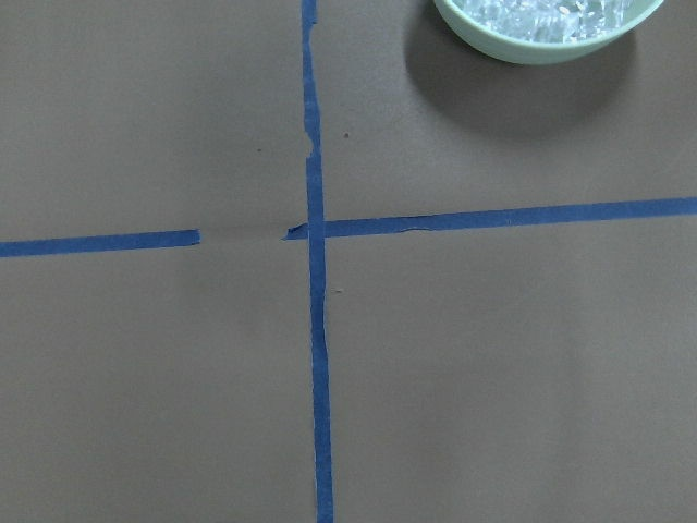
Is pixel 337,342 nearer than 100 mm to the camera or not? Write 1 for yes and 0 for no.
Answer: 0
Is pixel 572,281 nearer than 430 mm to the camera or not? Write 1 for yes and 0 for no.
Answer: 1
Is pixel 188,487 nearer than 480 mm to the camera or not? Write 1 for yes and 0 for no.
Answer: 1
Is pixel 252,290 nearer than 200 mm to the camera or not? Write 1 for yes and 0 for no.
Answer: 0
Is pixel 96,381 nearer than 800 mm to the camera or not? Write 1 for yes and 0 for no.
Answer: 1
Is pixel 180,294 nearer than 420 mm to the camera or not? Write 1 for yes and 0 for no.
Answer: 1
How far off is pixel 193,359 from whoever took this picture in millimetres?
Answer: 303 mm
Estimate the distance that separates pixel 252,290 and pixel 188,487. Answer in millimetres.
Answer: 121 mm
